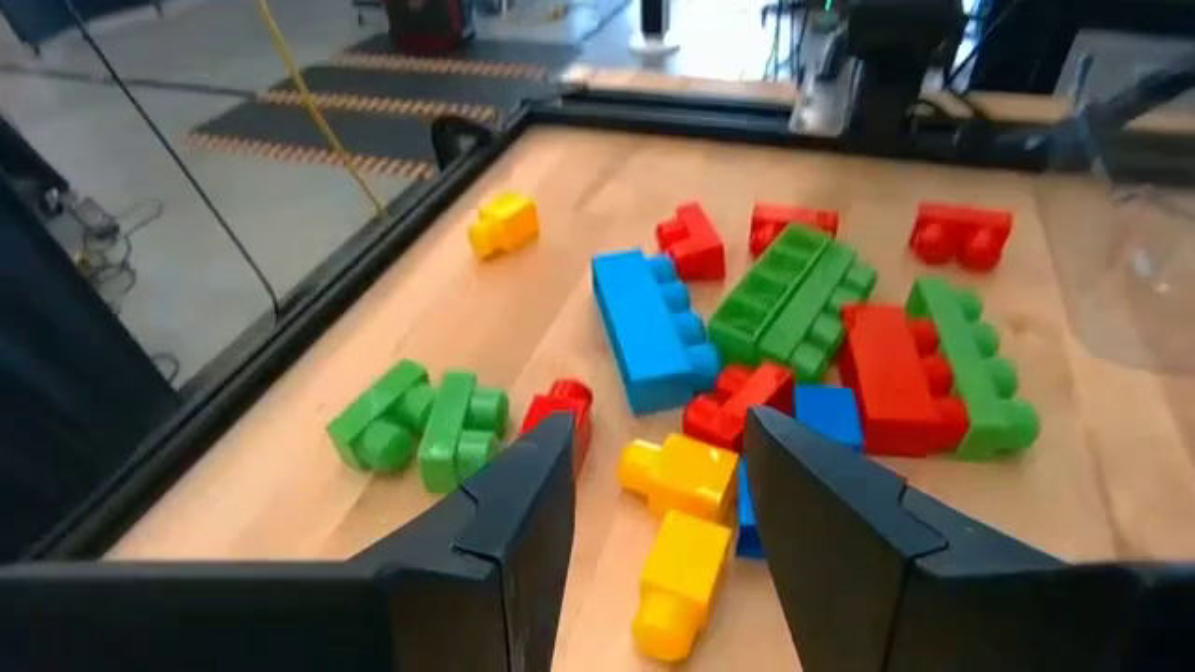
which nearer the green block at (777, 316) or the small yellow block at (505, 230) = the green block
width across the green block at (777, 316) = 7cm
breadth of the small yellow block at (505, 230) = 6cm
